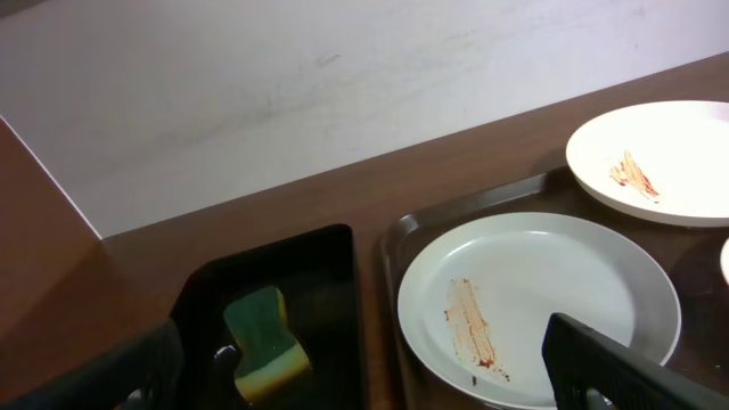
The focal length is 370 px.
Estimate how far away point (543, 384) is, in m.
0.23
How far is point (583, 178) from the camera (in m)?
0.36
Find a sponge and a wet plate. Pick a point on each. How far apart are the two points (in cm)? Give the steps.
Sponge: at (275, 362), depth ≈ 29.2 cm
Wet plate: at (519, 267), depth ≈ 32.0 cm
Difference across the image ≈ 21.8 cm
Depth difference = 32.0 − 29.2 = 2.8 cm
Total distance = √(difference across the image² + depth difference²) = √(21.8² + 2.8²) = 22.0 cm
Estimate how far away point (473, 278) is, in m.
0.32
